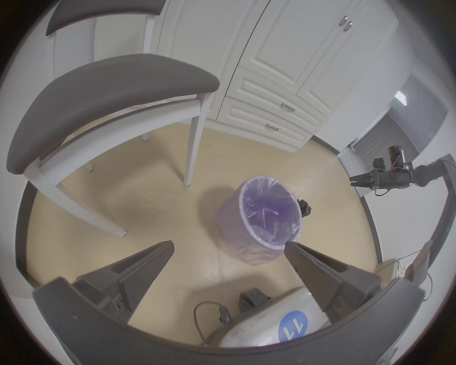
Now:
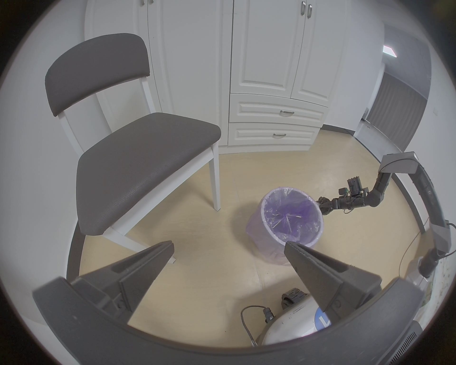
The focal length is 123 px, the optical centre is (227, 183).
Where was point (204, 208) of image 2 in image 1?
[172, 180]
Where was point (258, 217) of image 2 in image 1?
[233, 202]
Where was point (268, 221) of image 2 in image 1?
[244, 210]
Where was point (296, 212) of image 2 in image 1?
[273, 208]
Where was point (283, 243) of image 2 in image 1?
[258, 239]
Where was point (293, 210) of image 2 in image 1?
[271, 205]
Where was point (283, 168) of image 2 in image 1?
[266, 161]
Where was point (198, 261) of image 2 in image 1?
[153, 240]
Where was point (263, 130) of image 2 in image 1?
[258, 116]
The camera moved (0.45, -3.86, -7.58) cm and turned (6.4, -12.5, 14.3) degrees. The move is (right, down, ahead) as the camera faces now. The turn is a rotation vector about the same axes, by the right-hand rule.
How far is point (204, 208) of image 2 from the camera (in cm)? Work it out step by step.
Same point in image 1: (172, 180)
Lens distortion: small
With the camera's turn undone = (172, 180) rotated by (-6.4, 12.5, -14.3) degrees = (204, 203)
Shift in y = 203 - 208 = -5 px, too small to triangulate
Depth by eye ≈ 64.0 cm
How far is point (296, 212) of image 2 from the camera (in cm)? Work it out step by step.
Same point in image 1: (273, 208)
Lens distortion: too large to triangulate
Depth by eye ≈ 45.3 cm
